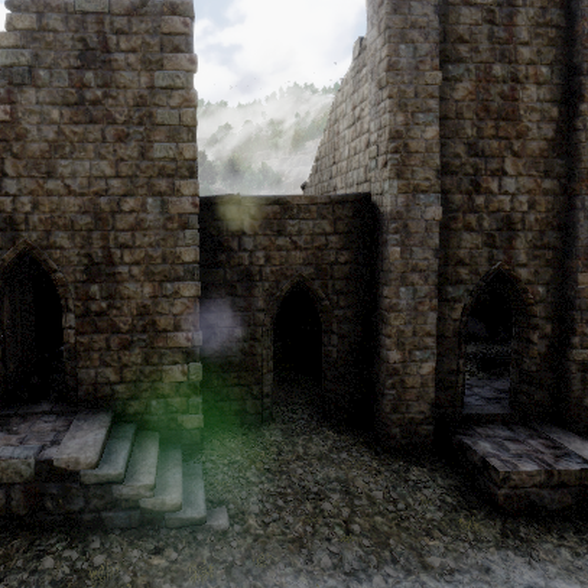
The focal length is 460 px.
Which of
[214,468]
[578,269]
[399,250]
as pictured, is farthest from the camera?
[578,269]

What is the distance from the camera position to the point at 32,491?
8.65 meters

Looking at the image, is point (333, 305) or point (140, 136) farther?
point (333, 305)

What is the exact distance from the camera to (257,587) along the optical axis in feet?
28.3

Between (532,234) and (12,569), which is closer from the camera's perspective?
(12,569)

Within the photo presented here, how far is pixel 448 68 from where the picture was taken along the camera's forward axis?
12.1 metres

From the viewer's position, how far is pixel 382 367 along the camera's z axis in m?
12.7

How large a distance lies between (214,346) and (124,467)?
164 inches

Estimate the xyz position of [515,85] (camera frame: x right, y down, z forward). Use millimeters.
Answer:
(5613, -5432, 12523)

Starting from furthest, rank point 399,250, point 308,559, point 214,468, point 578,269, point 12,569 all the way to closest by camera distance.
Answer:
point 578,269 → point 399,250 → point 214,468 → point 308,559 → point 12,569

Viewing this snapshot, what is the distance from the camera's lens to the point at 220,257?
12302mm

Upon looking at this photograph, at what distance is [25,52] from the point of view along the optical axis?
369 inches

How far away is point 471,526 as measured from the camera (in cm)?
1090

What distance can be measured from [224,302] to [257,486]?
456 cm

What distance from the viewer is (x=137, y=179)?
10.5 meters

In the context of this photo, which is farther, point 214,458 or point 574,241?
point 574,241

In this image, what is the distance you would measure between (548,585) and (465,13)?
12.7m

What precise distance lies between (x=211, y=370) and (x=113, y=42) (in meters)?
8.62

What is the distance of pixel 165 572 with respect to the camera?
8.48 m

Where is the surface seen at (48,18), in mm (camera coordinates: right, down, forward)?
(-5605, -6323, 9449)

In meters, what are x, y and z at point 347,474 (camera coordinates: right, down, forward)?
(1.19, 4.30, 11.81)

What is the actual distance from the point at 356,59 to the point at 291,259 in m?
6.72

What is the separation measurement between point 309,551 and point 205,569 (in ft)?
6.94
